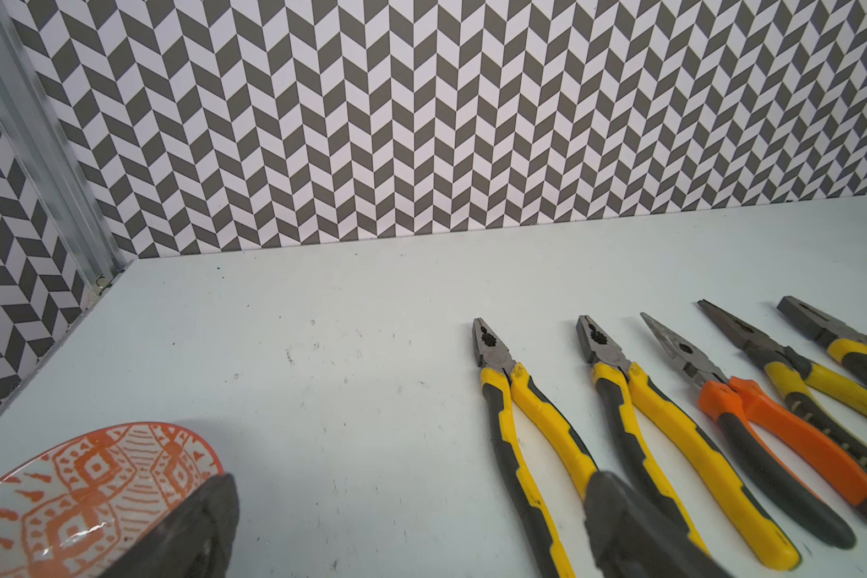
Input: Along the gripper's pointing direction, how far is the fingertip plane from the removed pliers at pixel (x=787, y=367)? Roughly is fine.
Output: 14 cm
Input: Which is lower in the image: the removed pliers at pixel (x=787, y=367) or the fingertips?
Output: The fingertips
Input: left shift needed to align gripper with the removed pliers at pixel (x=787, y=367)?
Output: No
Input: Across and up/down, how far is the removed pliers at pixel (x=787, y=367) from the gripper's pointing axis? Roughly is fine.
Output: Right by 28 cm / down by 9 cm
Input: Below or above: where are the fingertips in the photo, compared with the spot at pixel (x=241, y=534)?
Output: Above
